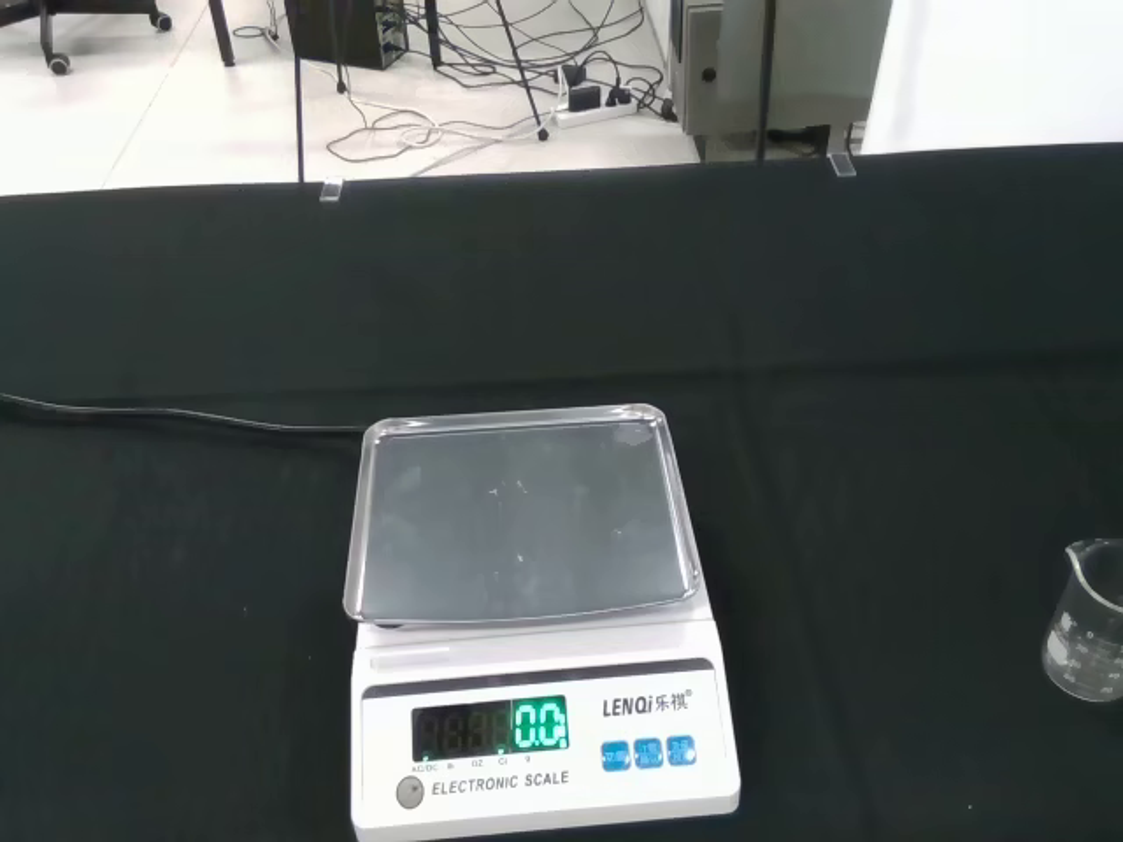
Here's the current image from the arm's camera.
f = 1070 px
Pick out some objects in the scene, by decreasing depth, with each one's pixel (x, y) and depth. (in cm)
1. white power strip: [564, 118], 265.5 cm
2. clear glass beaker: [1083, 644], 56.3 cm
3. white electronic scale: [539, 648], 55.2 cm

